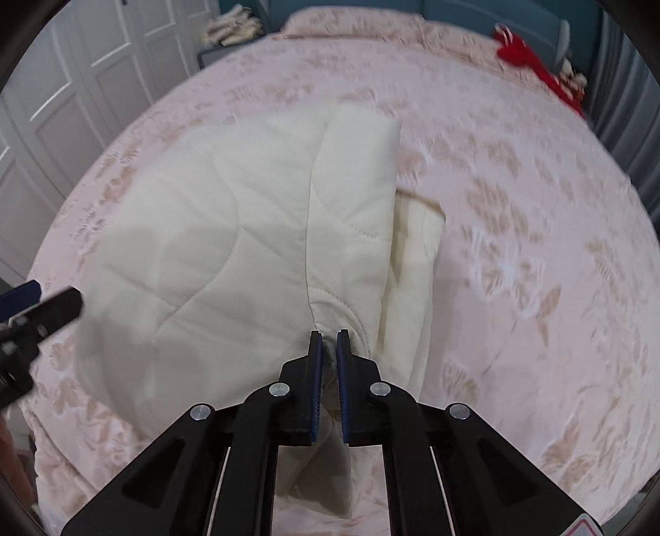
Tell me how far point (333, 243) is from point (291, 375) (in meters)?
0.072

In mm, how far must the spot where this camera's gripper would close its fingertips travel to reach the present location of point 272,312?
38

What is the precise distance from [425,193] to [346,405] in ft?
0.897

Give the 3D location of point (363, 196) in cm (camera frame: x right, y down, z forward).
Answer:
(1.8, -4.6, 13.9)

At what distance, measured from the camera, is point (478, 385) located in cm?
18.1

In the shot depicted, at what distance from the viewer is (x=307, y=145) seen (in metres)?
0.162

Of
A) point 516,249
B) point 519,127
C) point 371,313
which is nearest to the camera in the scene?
point 371,313

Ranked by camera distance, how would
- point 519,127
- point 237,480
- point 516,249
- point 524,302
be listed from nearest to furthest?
point 237,480
point 524,302
point 516,249
point 519,127

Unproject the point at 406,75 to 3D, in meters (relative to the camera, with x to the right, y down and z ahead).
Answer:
(0.201, -0.537, 0.501)

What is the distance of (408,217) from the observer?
0.528 ft

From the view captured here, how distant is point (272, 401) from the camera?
0.071 m

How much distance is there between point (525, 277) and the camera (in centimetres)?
22.8

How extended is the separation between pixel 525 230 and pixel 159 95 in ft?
5.695

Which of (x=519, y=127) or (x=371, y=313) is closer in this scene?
(x=371, y=313)

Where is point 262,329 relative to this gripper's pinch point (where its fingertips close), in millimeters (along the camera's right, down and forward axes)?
(-38, -9, 4)

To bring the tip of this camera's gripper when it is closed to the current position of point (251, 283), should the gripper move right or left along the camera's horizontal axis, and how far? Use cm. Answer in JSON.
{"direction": "left", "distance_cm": 4.6}

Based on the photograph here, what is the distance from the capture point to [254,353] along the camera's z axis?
0.430 feet

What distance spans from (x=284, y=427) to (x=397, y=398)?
1.40 inches

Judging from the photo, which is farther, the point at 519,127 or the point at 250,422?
the point at 519,127

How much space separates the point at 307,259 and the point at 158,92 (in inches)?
64.68

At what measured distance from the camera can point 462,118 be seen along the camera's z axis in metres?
0.386

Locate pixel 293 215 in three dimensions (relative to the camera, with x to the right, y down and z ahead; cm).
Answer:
(-2.2, -3.7, 14.6)

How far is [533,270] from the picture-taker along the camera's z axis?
0.231 metres

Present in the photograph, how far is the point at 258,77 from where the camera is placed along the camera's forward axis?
1.666 ft

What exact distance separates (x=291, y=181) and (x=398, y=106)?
389 millimetres

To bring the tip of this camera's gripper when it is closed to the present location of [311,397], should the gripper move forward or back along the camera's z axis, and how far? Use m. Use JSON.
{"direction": "back", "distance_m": 0.052}

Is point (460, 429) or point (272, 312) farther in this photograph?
point (272, 312)
